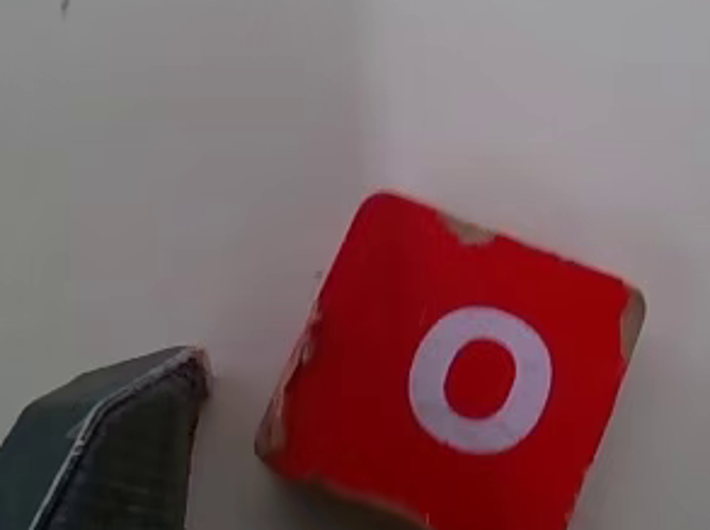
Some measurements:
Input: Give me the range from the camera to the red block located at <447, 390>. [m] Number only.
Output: 0.089
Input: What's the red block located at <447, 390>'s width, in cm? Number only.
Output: 2.9
